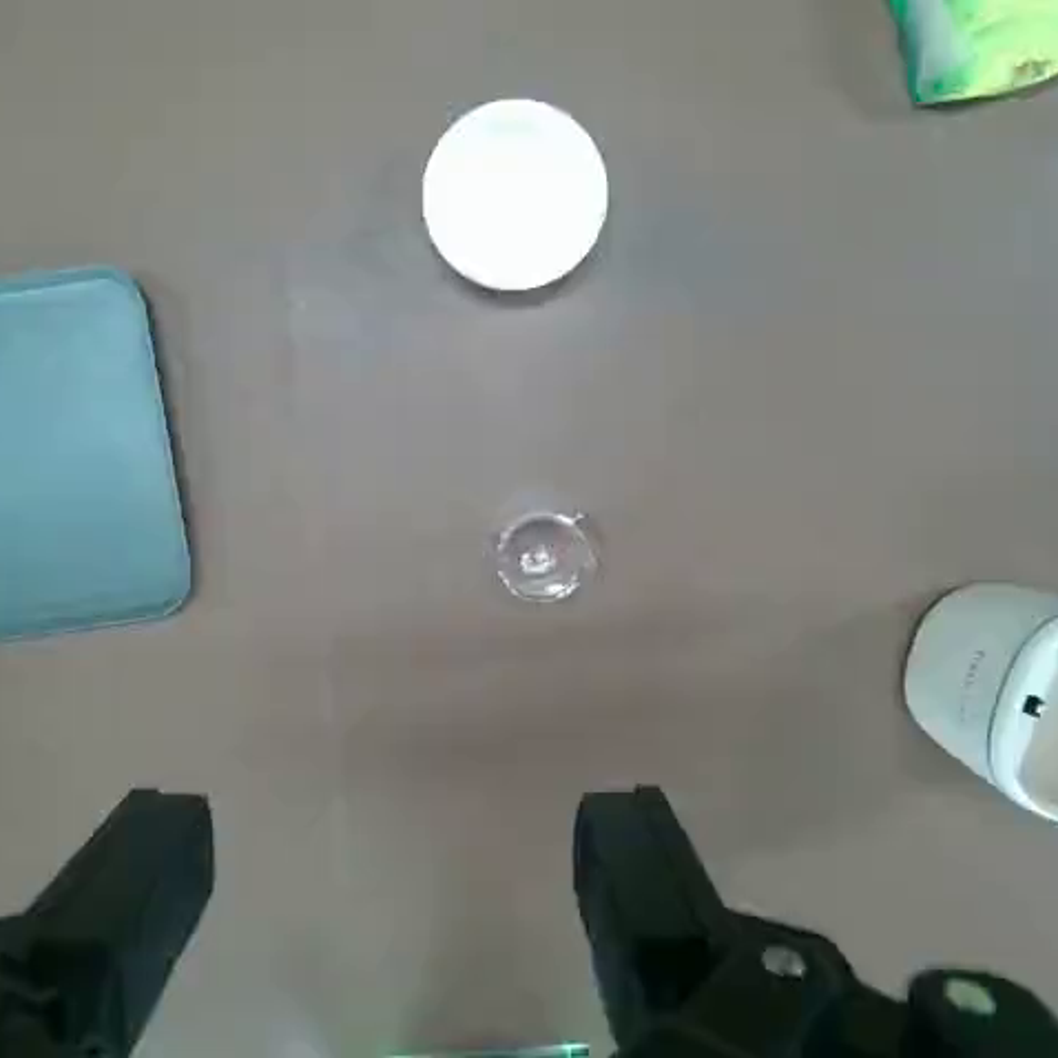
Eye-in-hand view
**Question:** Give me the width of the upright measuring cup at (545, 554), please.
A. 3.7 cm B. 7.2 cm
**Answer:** B

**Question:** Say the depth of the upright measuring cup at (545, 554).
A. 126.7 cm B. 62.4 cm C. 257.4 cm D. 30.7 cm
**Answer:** B

